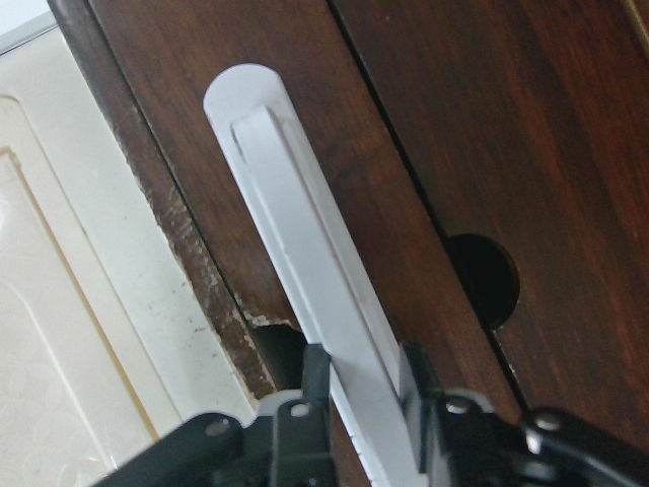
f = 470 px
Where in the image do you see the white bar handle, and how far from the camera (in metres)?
(x=295, y=233), 0.147m
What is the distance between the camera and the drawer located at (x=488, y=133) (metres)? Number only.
0.174
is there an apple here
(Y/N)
N
